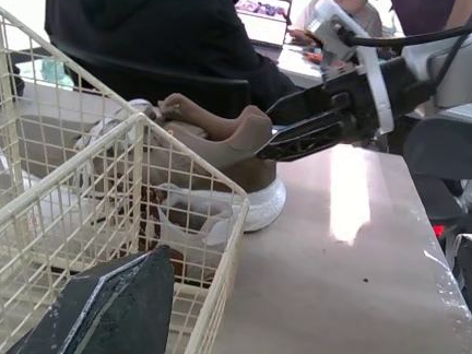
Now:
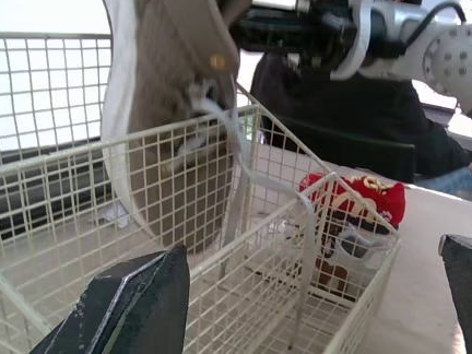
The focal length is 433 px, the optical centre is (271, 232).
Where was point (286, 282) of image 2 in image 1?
hidden
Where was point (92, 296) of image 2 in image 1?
on the gripper
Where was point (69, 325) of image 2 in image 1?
on the gripper
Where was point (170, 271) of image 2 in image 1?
on the gripper
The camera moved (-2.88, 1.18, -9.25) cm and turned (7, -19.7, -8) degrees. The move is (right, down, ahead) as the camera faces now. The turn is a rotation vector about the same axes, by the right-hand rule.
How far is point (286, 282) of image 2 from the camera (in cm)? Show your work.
Match in image 1: hidden, so can't triangulate
Depth ~ 40.1 cm
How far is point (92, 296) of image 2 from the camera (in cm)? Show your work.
Match in image 1: it moves with the camera, so can't triangulate
Depth ~ 6.9 cm
